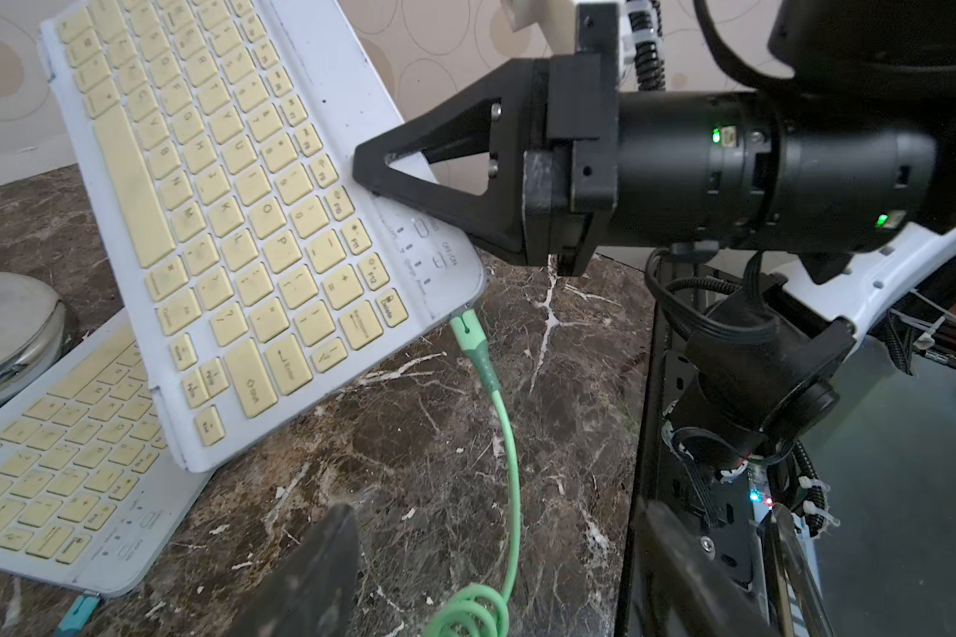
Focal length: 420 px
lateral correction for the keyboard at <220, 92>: left: 13.1 centimeters
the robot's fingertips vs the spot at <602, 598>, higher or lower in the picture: higher
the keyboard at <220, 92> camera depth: 20.1 centimeters
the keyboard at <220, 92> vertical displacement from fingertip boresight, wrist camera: up: 7.4 centimeters
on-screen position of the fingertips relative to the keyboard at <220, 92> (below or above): below
